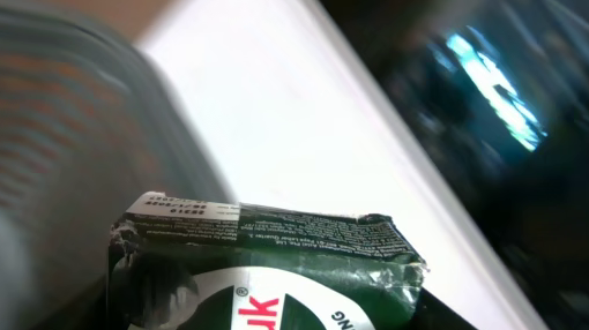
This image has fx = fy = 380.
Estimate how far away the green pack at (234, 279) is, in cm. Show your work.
Real size ≈ 6.5 cm
Edges: (107, 279), (422, 279)
Size in pixels = 422 - 107 = 315 px
Depth = focal length × real size / size in pixels = 380 × 6.5 / 315 = 7.8 cm
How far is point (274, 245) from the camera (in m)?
0.080
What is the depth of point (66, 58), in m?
0.292
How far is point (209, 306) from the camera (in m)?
0.078
